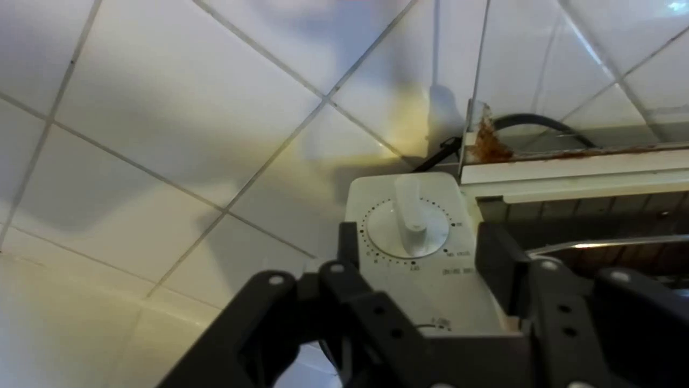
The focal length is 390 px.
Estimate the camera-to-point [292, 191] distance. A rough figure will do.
27 centimetres
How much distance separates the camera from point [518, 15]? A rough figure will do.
19 centimetres
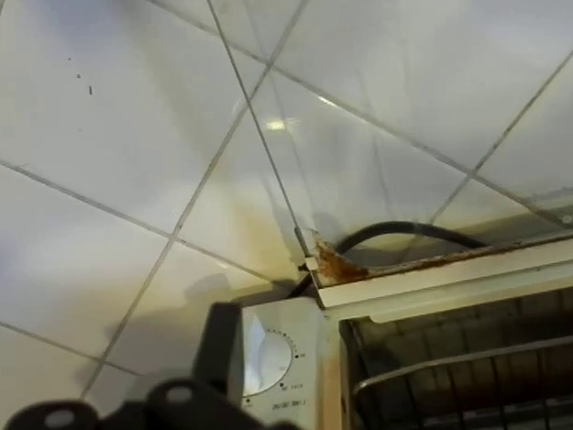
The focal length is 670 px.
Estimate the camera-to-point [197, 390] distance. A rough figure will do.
12 centimetres
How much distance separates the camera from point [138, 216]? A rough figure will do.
36 centimetres
